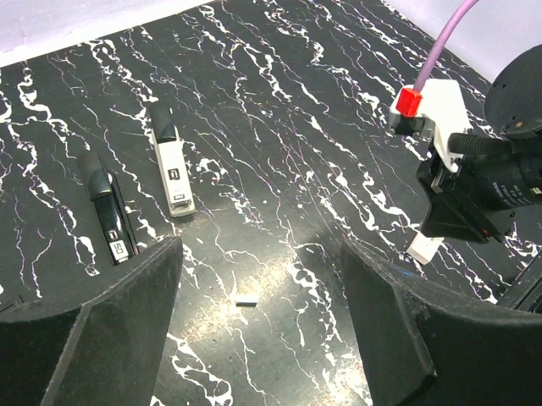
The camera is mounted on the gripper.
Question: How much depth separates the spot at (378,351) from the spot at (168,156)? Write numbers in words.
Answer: Thirty-one centimetres.

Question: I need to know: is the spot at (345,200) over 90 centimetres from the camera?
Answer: No.

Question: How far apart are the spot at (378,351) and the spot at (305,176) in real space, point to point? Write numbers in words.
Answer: Thirty-nine centimetres.

